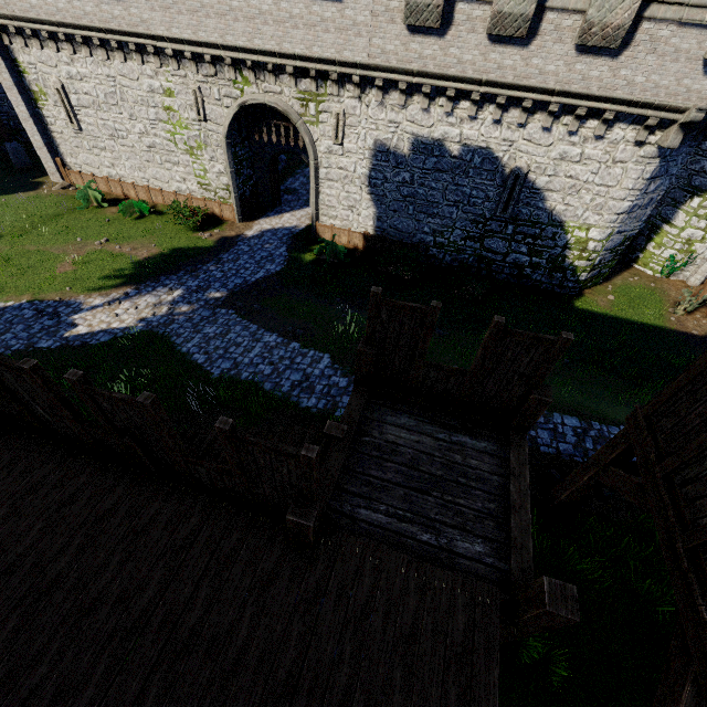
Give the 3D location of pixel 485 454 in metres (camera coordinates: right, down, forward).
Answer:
(2.33, 1.78, 6.23)

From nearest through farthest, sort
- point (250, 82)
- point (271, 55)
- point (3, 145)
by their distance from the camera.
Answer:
point (271, 55)
point (250, 82)
point (3, 145)

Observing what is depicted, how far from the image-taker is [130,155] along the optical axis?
825 inches

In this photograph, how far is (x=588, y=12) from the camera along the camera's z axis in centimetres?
1135

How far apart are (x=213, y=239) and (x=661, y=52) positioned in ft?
66.9

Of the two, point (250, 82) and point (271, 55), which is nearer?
point (271, 55)

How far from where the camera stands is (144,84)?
17953mm

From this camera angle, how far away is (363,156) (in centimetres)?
1719

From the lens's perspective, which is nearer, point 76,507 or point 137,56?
point 76,507

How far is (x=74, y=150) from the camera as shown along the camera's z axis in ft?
71.9

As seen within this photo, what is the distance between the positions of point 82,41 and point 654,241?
31664mm

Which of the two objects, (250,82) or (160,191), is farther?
(160,191)

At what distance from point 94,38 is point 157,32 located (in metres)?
3.83

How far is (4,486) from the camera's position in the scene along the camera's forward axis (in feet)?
17.1

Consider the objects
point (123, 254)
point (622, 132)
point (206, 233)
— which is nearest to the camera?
point (622, 132)

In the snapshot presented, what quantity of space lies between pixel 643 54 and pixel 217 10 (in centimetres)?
1614

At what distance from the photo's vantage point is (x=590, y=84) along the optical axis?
12.8 m

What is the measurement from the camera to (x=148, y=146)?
66.3ft

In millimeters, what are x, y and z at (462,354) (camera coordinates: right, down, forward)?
(4273, 22, 13883)

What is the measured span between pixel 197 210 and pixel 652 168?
878 inches

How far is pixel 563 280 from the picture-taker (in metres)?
18.4

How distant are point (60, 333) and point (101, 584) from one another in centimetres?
1369

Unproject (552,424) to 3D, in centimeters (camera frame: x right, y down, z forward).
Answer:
(551, 197, 977)
